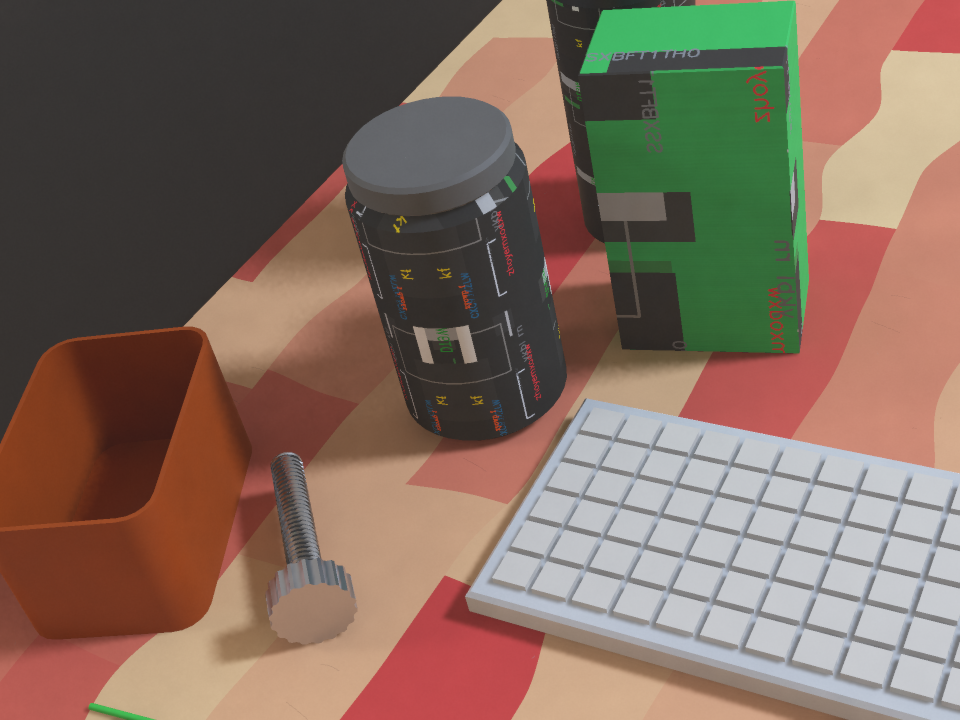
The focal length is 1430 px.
Q: In this picture, how far from the camera is the bin at pixel (110, 468)? Round it.
A: ~74 centimetres
Q: How far is the jar at pixel (456, 265) away from the box at pixel (700, 174)? Round it.
A: ~12 centimetres
Q: The bolt at pixel (306, 580) from the bin at pixel (110, 468), distance? Round it.
A: ~18 centimetres
Q: the depth at the box at pixel (700, 174)? Round it.
A: ~65 centimetres
Q: Find the distance between the jar at pixel (456, 265) and the camera. Round it.
A: ~63 centimetres
Q: What's the distance from my viewpoint to the bolt at pixel (306, 580)? Round it.
A: ~61 centimetres
Q: Estimate depth: the spot at (414, 285). Round it.
A: ~64 centimetres
Q: How far off is the spot at (201, 534) from whoever took this picture? Round it.
A: ~65 centimetres
